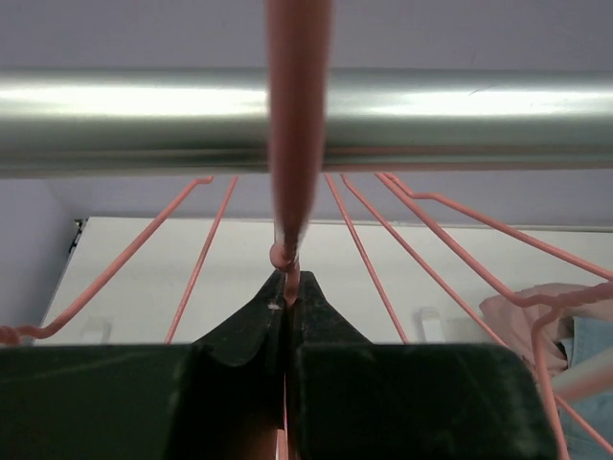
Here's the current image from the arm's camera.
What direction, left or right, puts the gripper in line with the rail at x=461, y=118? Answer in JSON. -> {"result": "right"}
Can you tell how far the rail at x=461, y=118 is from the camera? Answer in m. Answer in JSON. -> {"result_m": 0.071}
